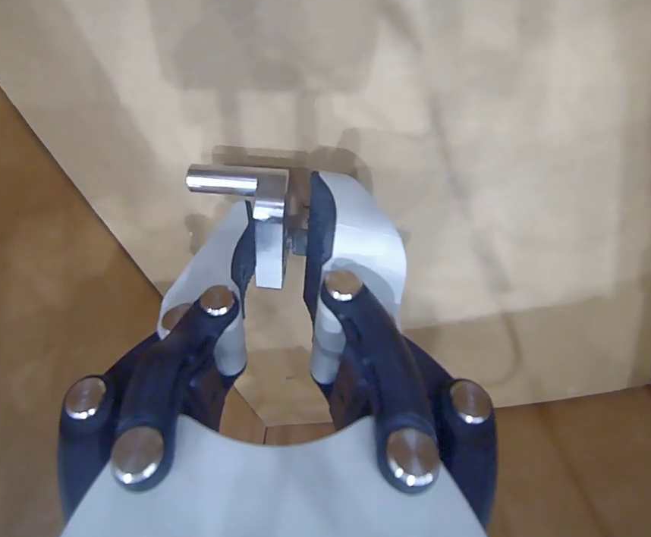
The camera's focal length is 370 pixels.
Q: depth of the bare floor at [502, 45]
1: 10.0 cm 2: 4.8 cm
A: 1
Q: Any idea how far point [596, 296] is from point [523, 254]?
1: 4.4 cm 2: 2.4 cm
A: 1
Q: I'm checking: point [646, 422] further than 14 cm from the camera?
1: Yes 2: No
A: 1
